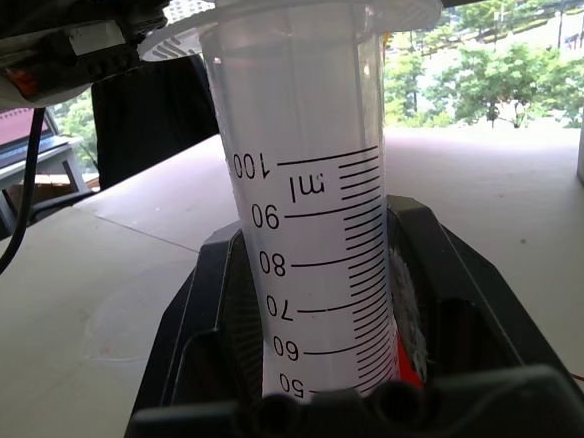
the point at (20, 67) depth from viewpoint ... 11.2 centimetres
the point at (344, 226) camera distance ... 7.8 centimetres
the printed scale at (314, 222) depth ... 7.7 centimetres
